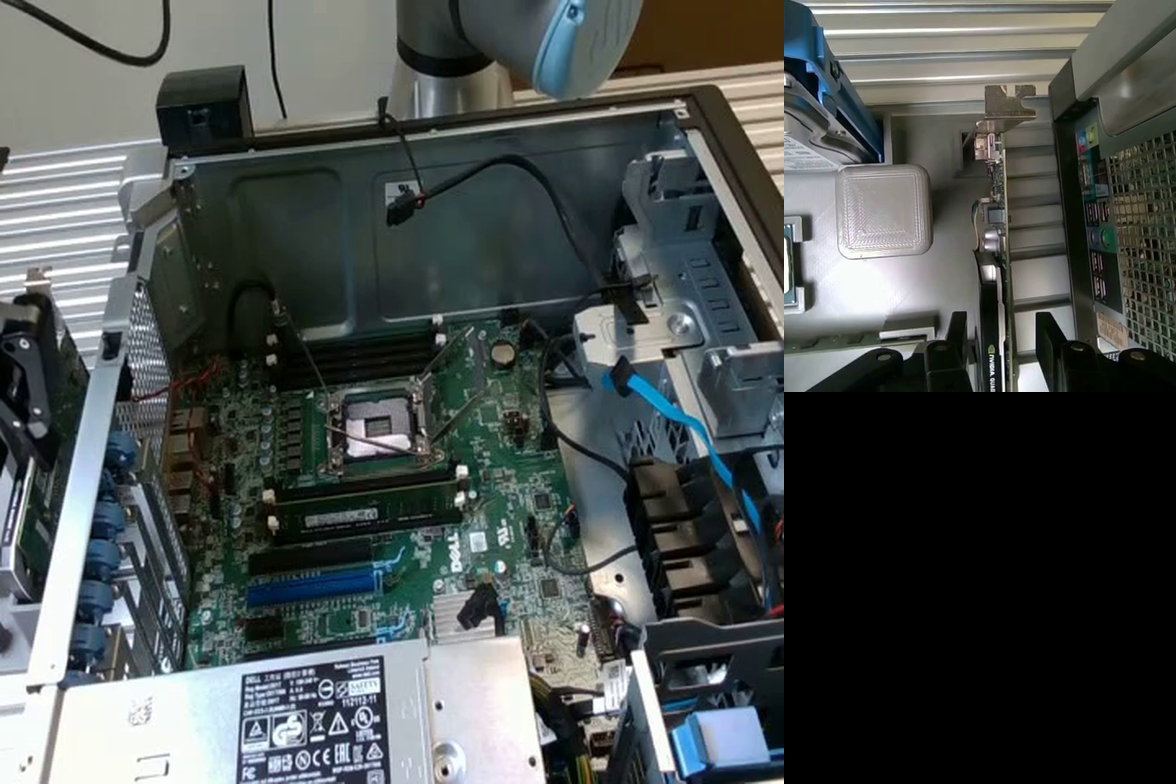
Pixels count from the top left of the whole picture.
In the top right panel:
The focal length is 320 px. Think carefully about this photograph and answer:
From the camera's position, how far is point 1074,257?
232mm

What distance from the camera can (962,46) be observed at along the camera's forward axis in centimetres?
25.6

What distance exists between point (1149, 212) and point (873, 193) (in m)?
0.136

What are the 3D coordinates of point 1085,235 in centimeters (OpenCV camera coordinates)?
(7.7, 2.8, 23.3)

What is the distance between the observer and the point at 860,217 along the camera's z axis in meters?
0.096

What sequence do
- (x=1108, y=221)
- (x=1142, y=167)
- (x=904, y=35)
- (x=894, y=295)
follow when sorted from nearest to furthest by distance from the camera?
(x=1142, y=167)
(x=1108, y=221)
(x=894, y=295)
(x=904, y=35)

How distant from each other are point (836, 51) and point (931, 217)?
208 millimetres

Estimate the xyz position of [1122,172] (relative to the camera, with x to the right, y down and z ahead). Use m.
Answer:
(0.081, -0.014, 0.184)

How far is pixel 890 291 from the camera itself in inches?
9.02

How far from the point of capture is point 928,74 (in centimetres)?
25.2

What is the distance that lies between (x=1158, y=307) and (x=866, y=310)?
184 millimetres

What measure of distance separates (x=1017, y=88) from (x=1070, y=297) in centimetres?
17.3

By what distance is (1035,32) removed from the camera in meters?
0.264

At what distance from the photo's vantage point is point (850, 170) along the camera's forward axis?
97 mm

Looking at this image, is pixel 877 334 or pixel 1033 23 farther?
pixel 1033 23

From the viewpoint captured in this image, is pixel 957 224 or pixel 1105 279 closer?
pixel 1105 279

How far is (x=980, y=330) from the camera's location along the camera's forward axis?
160mm
